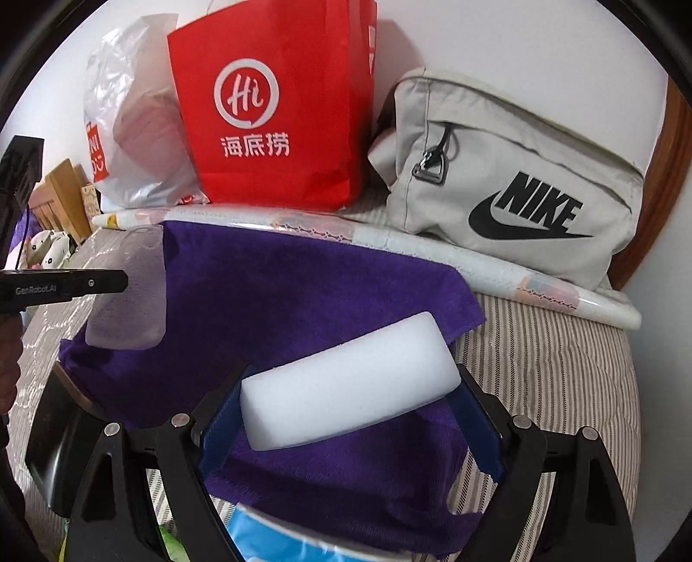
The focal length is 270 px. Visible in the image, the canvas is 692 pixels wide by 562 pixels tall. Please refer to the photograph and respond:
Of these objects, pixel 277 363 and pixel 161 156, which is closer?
pixel 277 363

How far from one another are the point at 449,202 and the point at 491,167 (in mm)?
55

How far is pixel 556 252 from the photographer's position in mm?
208

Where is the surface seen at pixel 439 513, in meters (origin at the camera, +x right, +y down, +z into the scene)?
(0.047, 0.117, 0.100)

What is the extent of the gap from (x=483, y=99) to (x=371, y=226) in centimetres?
17.4

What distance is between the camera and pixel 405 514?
0.353 ft

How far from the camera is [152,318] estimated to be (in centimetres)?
16.8

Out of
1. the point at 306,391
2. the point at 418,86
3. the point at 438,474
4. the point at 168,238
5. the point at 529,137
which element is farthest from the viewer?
the point at 168,238

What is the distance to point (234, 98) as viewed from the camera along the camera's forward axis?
0.212 m

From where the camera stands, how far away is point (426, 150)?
224mm

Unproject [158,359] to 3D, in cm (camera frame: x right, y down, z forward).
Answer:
(-17.0, 5.7, 18.5)

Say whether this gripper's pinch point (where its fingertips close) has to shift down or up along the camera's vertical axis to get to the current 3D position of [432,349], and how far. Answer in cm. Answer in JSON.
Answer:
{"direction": "up", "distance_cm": 1.8}

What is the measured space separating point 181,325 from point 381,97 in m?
0.351

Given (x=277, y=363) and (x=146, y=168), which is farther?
(x=146, y=168)

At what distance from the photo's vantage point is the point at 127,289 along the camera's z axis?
17.3 cm

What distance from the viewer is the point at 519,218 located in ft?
0.681

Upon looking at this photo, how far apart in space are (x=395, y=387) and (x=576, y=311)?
263mm

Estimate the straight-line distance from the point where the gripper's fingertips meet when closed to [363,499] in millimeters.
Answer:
91

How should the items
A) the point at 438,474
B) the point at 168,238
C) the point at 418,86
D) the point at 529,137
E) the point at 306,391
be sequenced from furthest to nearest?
the point at 168,238, the point at 418,86, the point at 529,137, the point at 438,474, the point at 306,391

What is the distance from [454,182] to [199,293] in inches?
10.51

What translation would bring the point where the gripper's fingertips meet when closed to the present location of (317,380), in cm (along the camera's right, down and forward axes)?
(-1.3, -0.7, -4.3)

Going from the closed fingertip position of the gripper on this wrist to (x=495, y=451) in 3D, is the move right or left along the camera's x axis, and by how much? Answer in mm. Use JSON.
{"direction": "right", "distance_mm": 40}

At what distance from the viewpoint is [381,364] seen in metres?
0.086

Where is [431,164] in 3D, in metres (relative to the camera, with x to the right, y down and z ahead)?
(0.076, -0.123, 0.224)

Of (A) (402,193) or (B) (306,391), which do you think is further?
(A) (402,193)

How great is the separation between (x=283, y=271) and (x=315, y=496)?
0.190m

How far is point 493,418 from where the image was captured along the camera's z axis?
6.8cm
